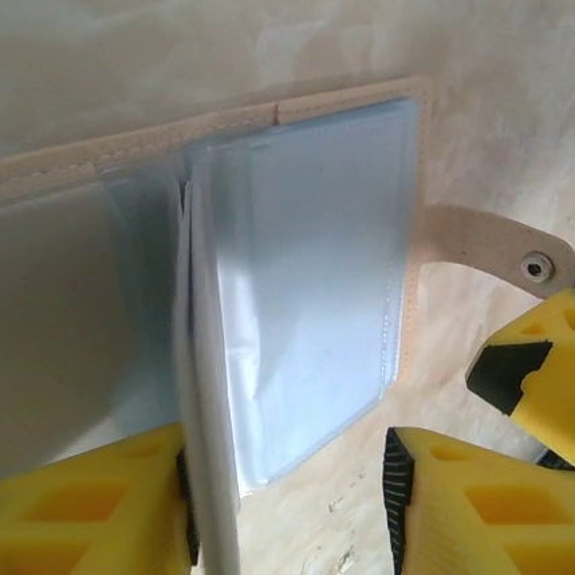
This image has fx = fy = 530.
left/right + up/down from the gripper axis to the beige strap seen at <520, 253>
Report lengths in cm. 6.4 cm to the right / 0.7 cm up
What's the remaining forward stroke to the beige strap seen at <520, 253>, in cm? around 6.6 cm
